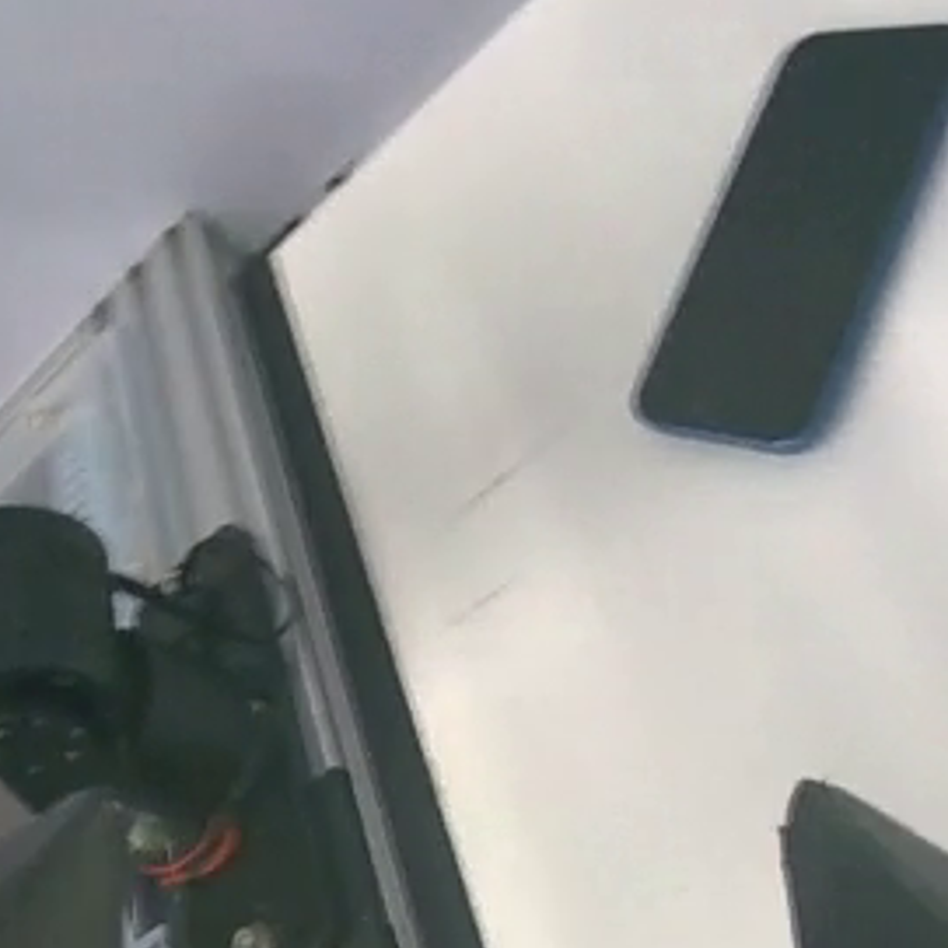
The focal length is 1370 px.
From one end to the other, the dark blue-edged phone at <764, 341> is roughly 14.4 centimetres.
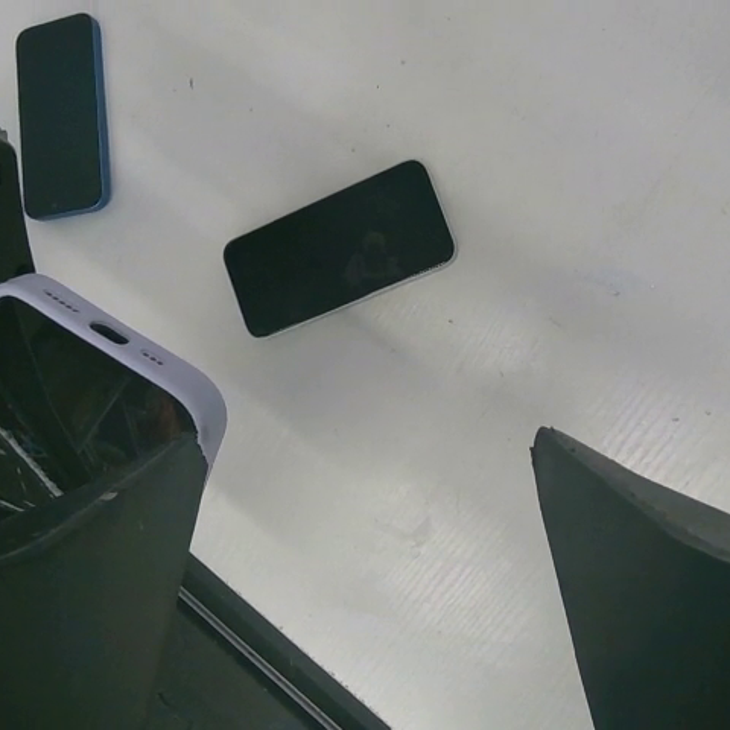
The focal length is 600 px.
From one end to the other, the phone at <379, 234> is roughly 14.3 centimetres.
